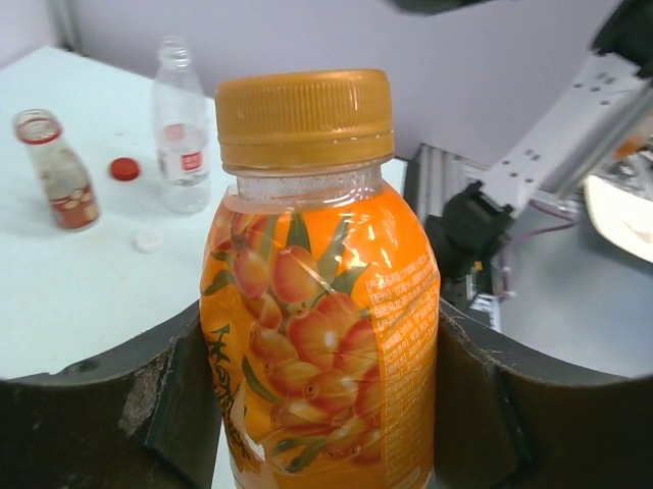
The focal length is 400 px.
### Camera distance of the spot at pixel (64, 65)? Report lengths in m.
Roughly 0.708 m

### Which lies at a shorter distance from the camera: the spot at pixel (134, 234) or the spot at pixel (205, 282)?
The spot at pixel (205, 282)

### please estimate depth for the spot at pixel (78, 198)
Report lengths in m.
Roughly 0.462 m

### Judging from the image, how far is the spot at pixel (78, 198) from the spot at pixel (179, 240)? Report lengths in m.
Roughly 0.124 m

### How long would a straight line from the spot at pixel (134, 234) to the spot at pixel (64, 65) be? Report lengths in m.
Roughly 0.429 m

